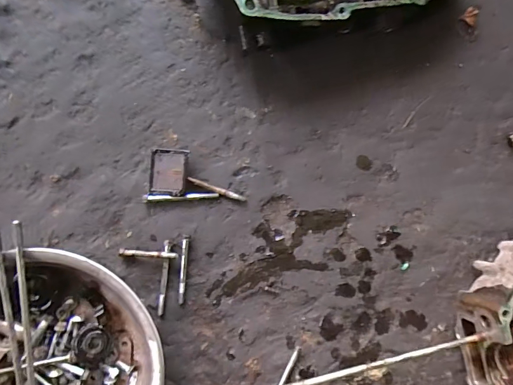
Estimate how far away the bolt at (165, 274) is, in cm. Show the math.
Edges: (168, 239), (161, 318)
True size ≈ 7.3 cm
Apparent size = √((168 - 161)² + (318 - 239)²) = 79 px
Focal length ≈ 360 px
Depth = focal length × true size / apparent size = 360 × 7.3 / 79 = 33.3 cm
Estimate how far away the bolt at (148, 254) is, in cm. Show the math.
Edges: (118, 252), (178, 256)
True size ≈ 5.6 cm
Apparent size = √((178 - 118)² + (256 - 252)²) = 60 px
Depth = focal length × true size / apparent size = 360 × 5.6 / 60 = 33.6 cm
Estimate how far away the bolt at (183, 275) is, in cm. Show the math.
Edges: (186, 236), (180, 305)
True size ≈ 6.5 cm
Apparent size = √((186 - 180)² + (305 - 236)²) = 69 px
Depth = focal length × true size / apparent size = 360 × 6.5 / 69 = 33.9 cm
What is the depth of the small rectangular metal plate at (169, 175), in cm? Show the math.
Edges: (172, 148), (172, 196)
True size ≈ 4.4 cm
Apparent size = 196 - 148 = 48 px
Depth = focal length × true size / apparent size = 360 × 4.4 / 48 = 33.0 cm
